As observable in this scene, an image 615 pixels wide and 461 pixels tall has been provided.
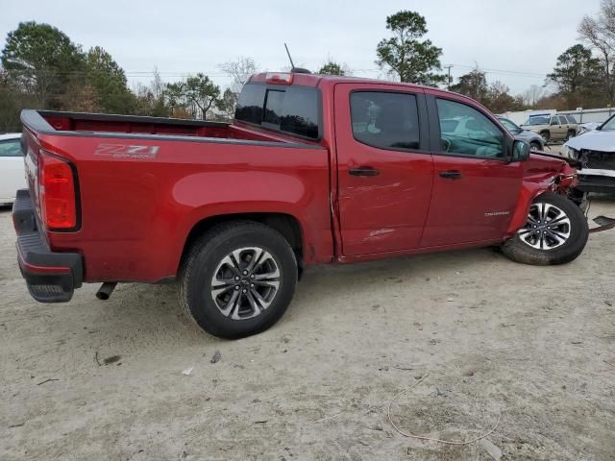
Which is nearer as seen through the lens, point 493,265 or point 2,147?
point 493,265

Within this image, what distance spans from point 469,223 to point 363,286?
3.77 feet

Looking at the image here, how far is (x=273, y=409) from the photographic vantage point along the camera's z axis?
254 cm

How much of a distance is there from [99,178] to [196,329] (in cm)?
141

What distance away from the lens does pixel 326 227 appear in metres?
3.52

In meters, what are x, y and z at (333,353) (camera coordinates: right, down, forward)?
(0.18, 0.83, 3.13)

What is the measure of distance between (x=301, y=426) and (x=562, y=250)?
147 inches

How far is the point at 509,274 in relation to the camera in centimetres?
470

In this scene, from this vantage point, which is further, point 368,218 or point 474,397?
point 368,218

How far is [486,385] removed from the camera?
2730 millimetres

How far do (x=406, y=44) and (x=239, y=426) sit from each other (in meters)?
49.7

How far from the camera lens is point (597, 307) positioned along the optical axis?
3.82 meters

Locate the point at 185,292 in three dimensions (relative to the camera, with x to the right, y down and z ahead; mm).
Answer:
(-789, 402, 3033)

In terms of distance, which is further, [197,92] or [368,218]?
[197,92]

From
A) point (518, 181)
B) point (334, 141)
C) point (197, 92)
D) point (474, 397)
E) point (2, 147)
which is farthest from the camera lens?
point (197, 92)

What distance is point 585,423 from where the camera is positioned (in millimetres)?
2393

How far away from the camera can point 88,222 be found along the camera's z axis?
8.83 ft

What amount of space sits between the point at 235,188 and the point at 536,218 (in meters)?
3.47

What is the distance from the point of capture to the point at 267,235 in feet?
10.6

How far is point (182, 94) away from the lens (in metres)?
50.8

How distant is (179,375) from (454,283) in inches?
107

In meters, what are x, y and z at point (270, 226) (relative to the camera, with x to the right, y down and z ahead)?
(-0.28, -0.03, 3.48)

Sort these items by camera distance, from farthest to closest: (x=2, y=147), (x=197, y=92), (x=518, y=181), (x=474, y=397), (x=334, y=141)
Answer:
1. (x=197, y=92)
2. (x=2, y=147)
3. (x=518, y=181)
4. (x=334, y=141)
5. (x=474, y=397)
